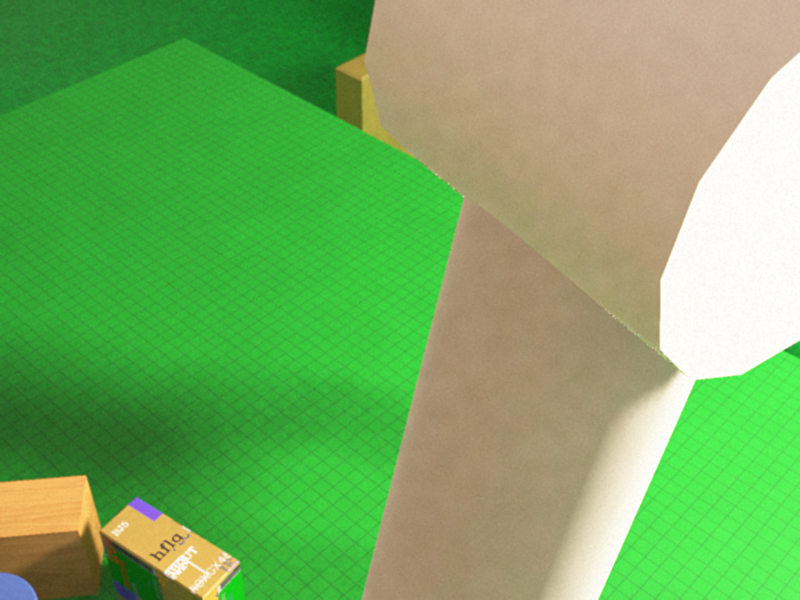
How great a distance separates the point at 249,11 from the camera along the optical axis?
2.706 metres

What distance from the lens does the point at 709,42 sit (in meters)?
0.196

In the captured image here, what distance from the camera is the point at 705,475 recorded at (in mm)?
713

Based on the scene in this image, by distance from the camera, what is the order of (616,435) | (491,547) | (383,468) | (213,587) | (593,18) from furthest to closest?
(383,468)
(213,587)
(491,547)
(616,435)
(593,18)

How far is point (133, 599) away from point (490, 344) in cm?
42.9

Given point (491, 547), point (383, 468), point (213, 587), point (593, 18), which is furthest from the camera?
point (383, 468)

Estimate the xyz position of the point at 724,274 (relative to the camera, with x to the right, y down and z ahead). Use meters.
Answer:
(0.068, -0.005, 0.218)

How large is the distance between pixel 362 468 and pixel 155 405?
16.2 centimetres

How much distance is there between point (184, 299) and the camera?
2.769ft

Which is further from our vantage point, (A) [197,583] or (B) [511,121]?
(A) [197,583]

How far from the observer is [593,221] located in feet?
0.705

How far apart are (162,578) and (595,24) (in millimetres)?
450

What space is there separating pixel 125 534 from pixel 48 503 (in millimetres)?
57

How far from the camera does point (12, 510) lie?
605 mm

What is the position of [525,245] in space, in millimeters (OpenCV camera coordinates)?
(30, -13, 250)

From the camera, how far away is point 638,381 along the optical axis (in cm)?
26.3

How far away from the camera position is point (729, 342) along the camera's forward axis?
0.238m

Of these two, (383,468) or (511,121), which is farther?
(383,468)

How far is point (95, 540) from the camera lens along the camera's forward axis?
2.100ft

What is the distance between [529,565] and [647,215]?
13.2cm

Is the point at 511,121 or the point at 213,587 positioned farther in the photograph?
the point at 213,587

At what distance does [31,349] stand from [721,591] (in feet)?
1.717

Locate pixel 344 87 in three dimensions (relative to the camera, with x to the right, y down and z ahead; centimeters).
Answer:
(-8.1, -31.0, 152.4)
